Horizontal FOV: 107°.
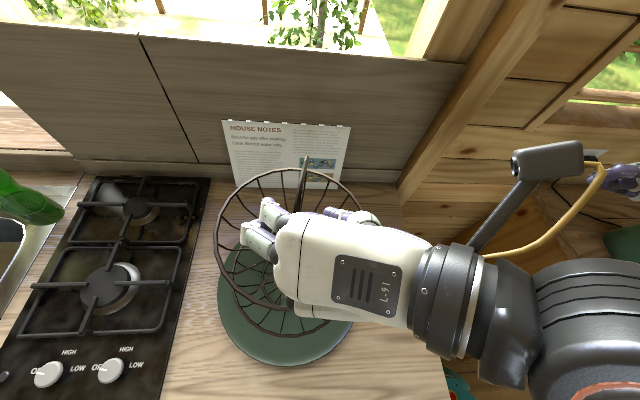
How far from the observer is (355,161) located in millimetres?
688

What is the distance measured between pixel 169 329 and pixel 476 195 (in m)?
1.04

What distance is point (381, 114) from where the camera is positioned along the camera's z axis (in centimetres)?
55.0

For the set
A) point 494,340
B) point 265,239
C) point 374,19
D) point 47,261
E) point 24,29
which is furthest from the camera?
point 374,19

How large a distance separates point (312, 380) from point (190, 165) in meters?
0.60

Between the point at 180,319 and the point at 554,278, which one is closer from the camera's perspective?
the point at 554,278

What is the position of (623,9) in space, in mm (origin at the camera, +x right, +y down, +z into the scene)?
(514, -322, 403)

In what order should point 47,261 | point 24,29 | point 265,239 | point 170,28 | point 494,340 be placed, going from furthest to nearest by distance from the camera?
1. point 170,28
2. point 47,261
3. point 24,29
4. point 265,239
5. point 494,340

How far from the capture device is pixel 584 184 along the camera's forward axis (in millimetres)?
867

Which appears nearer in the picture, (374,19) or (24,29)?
(24,29)

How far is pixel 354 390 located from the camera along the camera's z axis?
18.82 inches

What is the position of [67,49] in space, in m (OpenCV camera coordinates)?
(-0.428, -0.255, 0.404)

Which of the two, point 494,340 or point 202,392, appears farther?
point 202,392

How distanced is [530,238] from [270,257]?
1.05m

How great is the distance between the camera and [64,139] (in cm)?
56.8

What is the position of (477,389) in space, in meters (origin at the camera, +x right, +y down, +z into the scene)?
(0.829, 0.998, 1.255)

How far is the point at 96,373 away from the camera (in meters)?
0.44

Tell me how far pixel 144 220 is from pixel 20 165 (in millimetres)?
385

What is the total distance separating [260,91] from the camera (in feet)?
1.60

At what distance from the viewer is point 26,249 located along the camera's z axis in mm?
544

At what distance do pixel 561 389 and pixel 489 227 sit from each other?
7.3cm

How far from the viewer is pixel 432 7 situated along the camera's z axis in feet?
1.40

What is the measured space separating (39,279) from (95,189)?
22.9 cm
